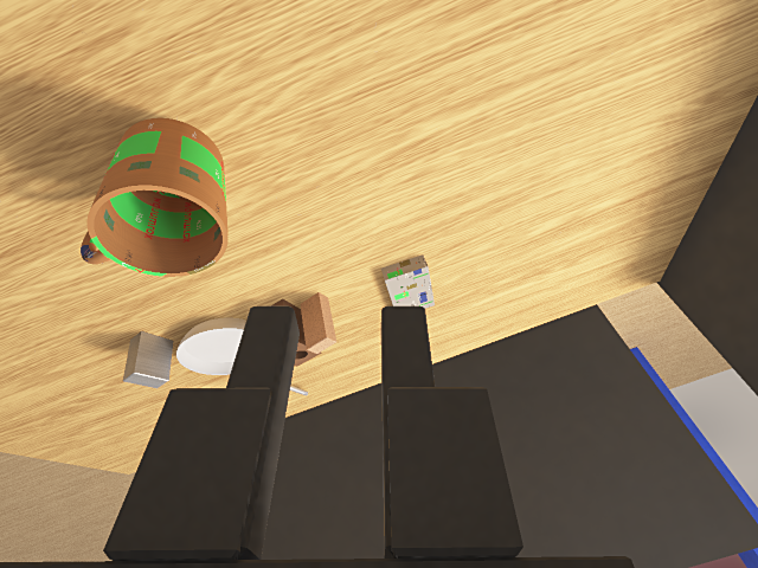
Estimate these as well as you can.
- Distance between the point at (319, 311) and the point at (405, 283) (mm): 117
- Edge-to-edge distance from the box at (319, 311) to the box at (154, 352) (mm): 175
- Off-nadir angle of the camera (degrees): 53
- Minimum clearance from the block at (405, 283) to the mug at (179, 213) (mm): 218
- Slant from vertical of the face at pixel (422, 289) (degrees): 90
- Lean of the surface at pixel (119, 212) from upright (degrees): 2
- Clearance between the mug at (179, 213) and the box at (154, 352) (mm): 193
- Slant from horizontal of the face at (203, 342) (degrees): 0
